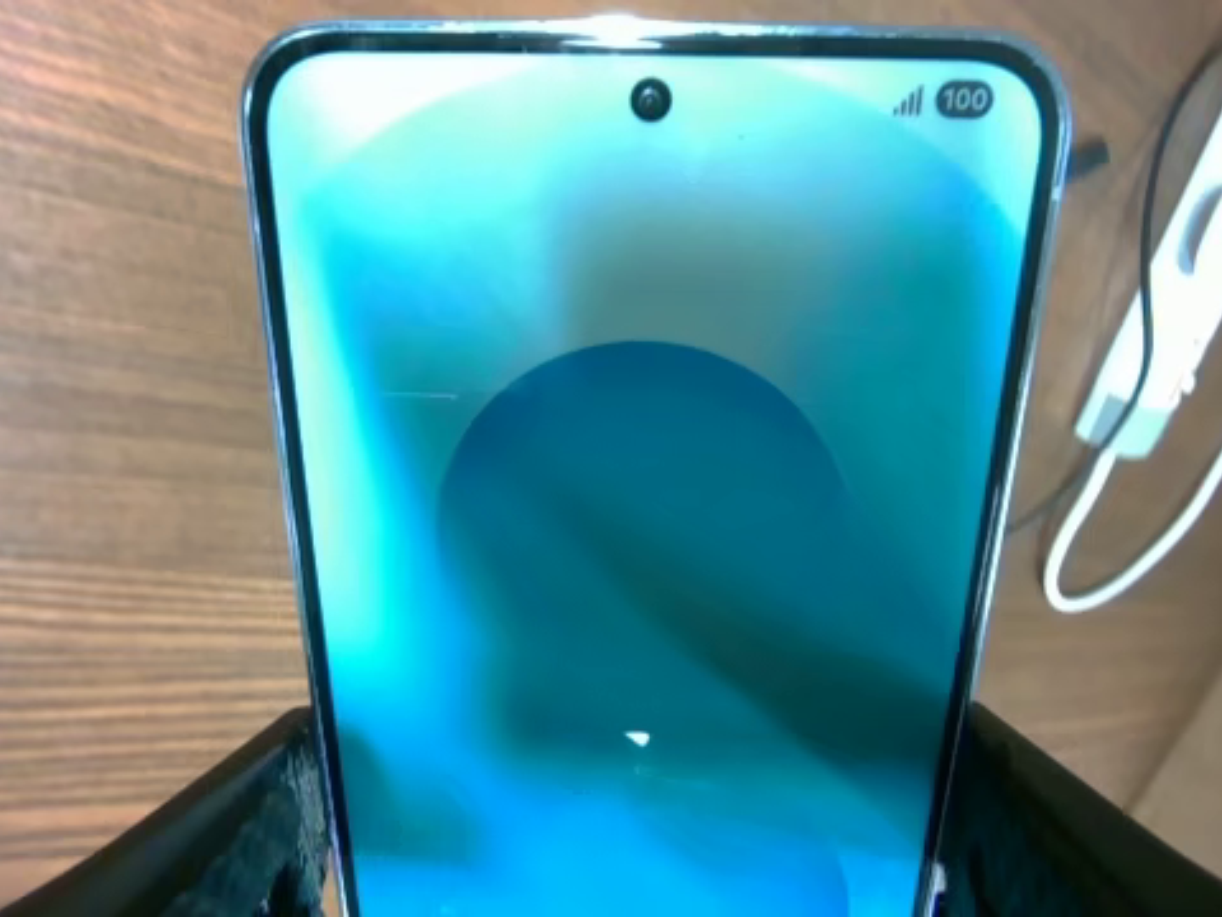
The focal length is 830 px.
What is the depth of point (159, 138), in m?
0.213
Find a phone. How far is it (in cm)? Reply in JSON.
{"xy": [653, 243], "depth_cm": 7.2}
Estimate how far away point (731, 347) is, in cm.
7.5
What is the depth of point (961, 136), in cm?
6.9
